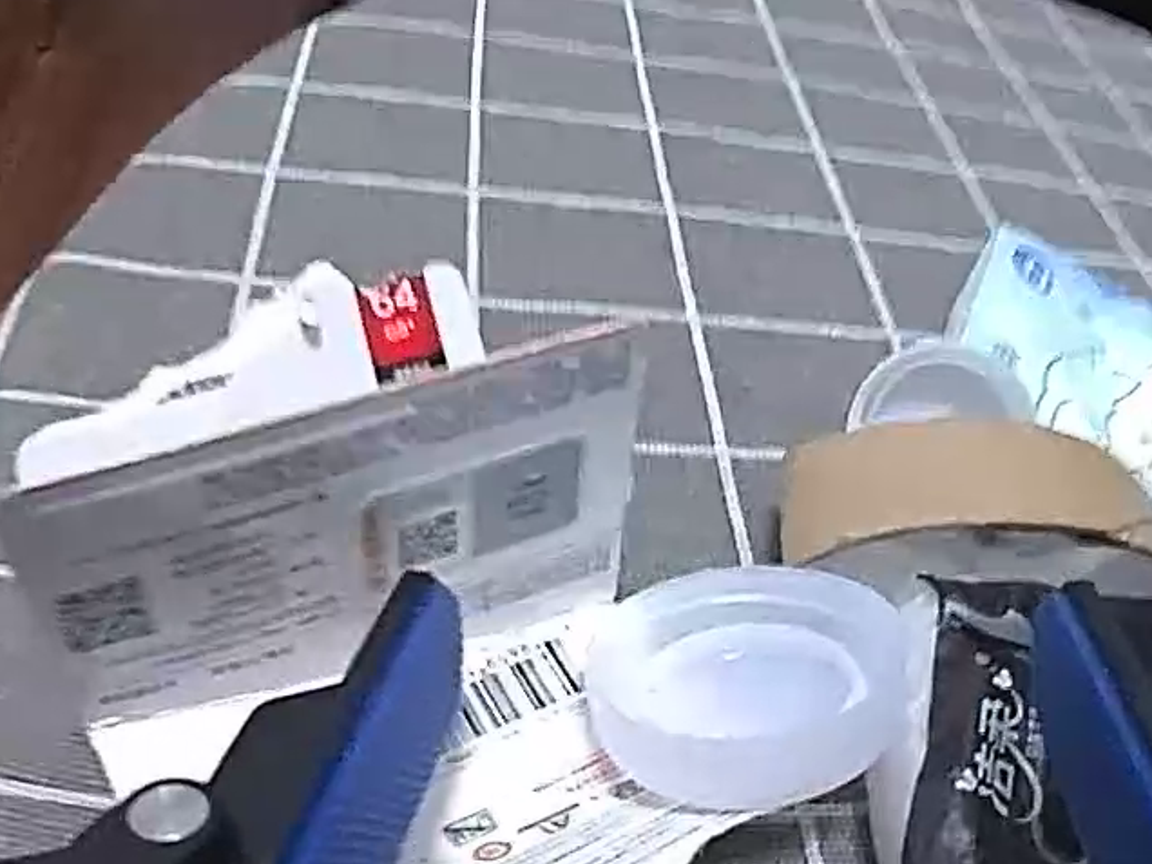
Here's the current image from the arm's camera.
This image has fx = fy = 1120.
Does the white plastic lid located at x=738, y=683 have a width larger than 4 in? Write 1 for yes and 0 for no.
0
